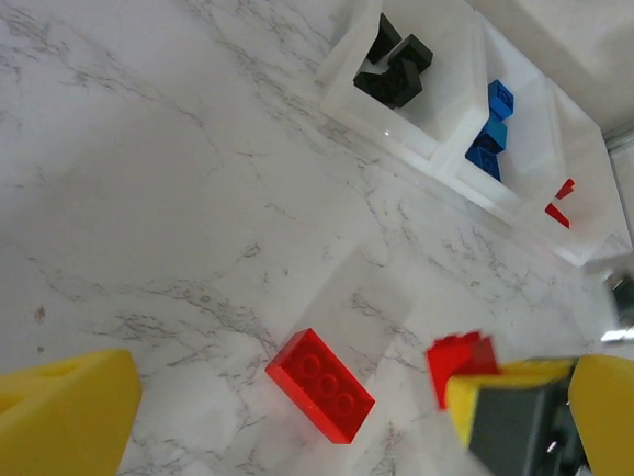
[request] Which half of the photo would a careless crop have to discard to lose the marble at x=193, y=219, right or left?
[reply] Left
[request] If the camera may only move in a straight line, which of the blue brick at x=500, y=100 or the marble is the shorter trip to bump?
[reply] The marble
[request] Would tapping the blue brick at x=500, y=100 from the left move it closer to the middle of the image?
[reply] No
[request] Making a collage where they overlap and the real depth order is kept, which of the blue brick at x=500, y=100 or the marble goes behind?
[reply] The blue brick
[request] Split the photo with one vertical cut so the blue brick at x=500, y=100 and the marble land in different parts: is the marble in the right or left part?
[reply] Left
